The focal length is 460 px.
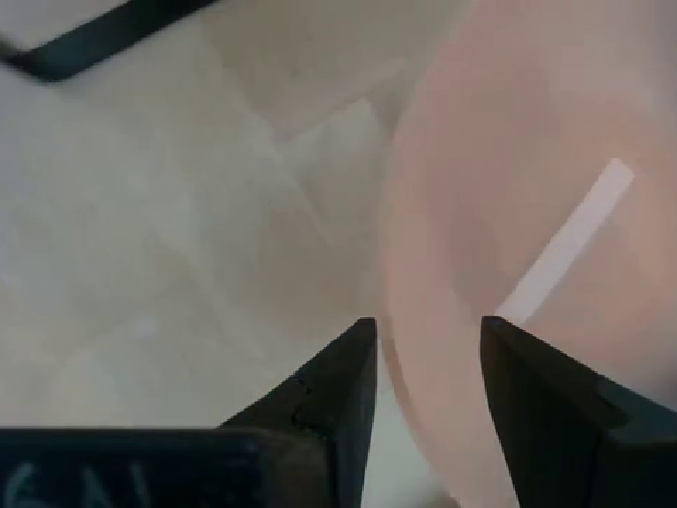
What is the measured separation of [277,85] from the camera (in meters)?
0.149

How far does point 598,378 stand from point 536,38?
0.124m

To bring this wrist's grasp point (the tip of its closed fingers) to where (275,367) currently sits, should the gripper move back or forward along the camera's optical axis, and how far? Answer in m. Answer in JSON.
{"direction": "forward", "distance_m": 0.051}

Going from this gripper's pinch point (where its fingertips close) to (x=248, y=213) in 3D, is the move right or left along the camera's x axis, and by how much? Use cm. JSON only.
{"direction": "left", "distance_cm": 5.1}

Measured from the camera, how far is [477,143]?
5.99 inches

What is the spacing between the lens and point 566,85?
0.490 ft

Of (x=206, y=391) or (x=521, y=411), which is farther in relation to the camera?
(x=206, y=391)

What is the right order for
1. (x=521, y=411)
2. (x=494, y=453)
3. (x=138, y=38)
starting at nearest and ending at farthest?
(x=521, y=411) → (x=138, y=38) → (x=494, y=453)

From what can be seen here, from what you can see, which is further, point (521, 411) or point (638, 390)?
point (638, 390)

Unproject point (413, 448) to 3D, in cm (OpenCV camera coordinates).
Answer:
(2.8, 7.1, 16.4)

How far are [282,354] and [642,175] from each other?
0.471ft

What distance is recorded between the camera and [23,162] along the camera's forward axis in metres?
0.147

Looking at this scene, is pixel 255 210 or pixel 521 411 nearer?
pixel 521 411

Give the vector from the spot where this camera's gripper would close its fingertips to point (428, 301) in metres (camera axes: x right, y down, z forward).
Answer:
(0.010, -0.003, 0.051)

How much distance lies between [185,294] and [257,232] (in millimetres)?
31

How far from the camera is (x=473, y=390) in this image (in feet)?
0.531

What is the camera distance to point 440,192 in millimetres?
154

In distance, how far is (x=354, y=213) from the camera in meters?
0.155

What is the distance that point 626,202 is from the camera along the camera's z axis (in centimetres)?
15.5

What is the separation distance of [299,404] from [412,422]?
0.111m

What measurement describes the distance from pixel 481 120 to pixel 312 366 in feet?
0.366

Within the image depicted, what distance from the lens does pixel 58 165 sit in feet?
0.484

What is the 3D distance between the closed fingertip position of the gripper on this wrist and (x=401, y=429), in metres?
0.071

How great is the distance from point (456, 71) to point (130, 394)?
15.2 centimetres

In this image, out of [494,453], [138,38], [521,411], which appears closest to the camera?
[521,411]

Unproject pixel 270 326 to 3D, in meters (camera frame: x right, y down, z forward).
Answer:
(-0.023, 0.025, 0.157)

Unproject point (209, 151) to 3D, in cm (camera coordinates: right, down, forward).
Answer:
(-4.1, -3.3, 15.0)
